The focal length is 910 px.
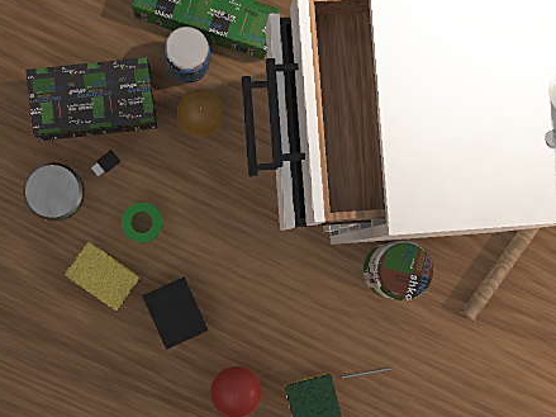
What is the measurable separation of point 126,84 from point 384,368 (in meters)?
0.578

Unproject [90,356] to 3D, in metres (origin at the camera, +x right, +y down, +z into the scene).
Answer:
(-0.280, 0.222, 1.361)

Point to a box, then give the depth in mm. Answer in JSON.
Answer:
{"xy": [175, 312], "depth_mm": 1336}

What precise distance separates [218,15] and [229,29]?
0.026 meters

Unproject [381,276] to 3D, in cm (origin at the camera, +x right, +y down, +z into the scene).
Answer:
(14.8, 9.7, 128.3)

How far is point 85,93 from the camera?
51.89 inches

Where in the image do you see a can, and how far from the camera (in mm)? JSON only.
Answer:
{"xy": [53, 192], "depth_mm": 1337}

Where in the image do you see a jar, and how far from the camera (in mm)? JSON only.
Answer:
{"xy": [398, 270], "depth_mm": 1285}

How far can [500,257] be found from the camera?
140.0cm

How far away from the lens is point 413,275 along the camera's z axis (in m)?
1.286

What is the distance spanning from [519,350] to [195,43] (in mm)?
686

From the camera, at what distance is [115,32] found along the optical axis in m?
1.394

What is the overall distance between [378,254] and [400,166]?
379 millimetres

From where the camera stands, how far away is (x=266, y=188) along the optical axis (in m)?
1.397

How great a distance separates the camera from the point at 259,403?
137.6 cm

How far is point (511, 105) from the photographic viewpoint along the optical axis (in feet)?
3.157

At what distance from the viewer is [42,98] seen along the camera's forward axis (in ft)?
4.307
